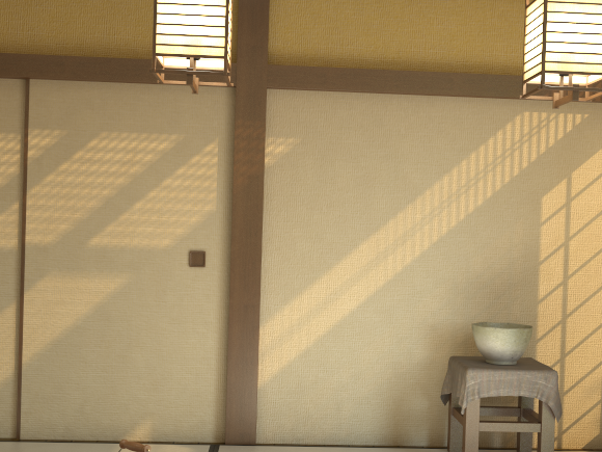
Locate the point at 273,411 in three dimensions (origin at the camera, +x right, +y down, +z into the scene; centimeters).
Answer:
(-17, 117, 580)

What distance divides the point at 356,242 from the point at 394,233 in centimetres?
25

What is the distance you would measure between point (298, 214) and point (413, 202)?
74cm

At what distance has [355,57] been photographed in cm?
581

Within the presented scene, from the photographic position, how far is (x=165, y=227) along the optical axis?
5787 millimetres

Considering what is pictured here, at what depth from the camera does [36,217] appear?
18.9 feet

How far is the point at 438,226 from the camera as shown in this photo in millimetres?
5830

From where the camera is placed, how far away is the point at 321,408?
5810 mm

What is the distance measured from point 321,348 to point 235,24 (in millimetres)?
2102

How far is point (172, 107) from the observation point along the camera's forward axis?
5.79 meters

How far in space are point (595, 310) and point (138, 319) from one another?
2.91 m

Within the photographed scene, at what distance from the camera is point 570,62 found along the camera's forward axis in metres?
2.77

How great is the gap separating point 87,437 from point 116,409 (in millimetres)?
249

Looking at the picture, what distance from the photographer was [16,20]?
5749mm

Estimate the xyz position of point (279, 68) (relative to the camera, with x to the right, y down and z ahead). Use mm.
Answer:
(-130, -977, 5728)

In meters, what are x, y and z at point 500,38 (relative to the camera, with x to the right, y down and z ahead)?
(1.27, -1.19, 5.84)

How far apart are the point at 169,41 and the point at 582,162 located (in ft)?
12.5

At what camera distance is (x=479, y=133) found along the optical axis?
230 inches
